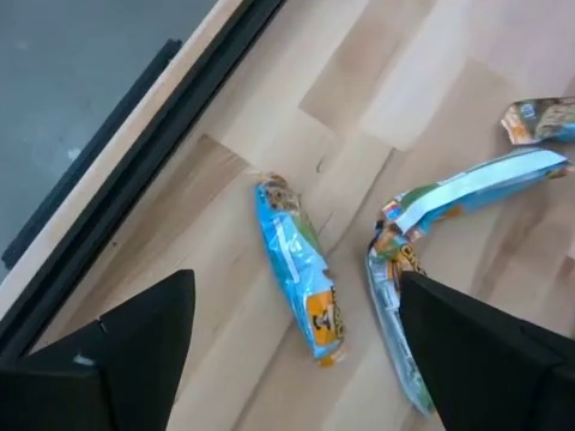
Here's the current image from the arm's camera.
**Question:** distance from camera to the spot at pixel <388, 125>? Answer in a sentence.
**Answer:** From where the picture was taken, the spot at pixel <388, 125> is about 0.288 m away.

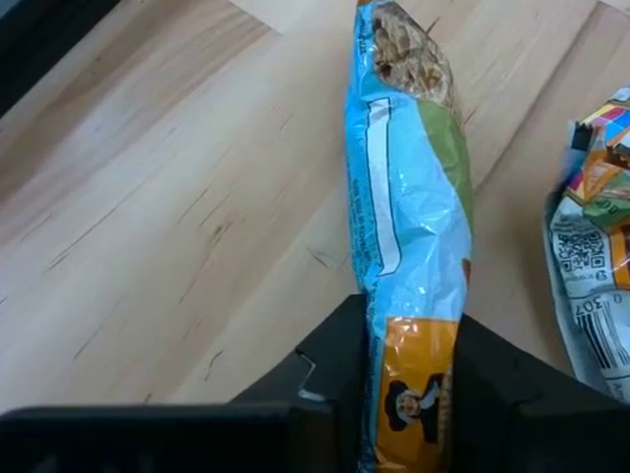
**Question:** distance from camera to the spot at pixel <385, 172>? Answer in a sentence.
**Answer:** From where the picture was taken, the spot at pixel <385, 172> is about 0.093 m away.

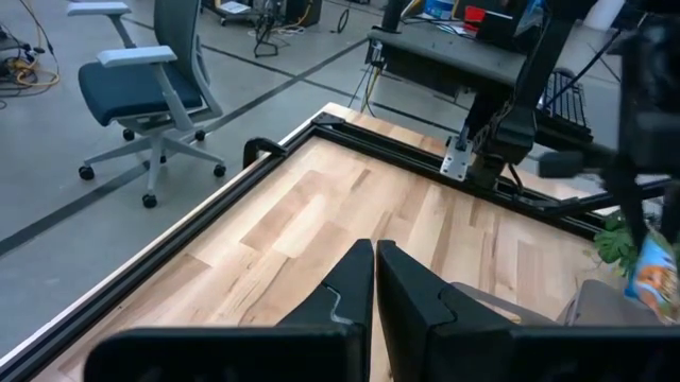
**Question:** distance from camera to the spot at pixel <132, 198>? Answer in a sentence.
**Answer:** From where the picture was taken, the spot at pixel <132, 198> is about 1.647 m away.

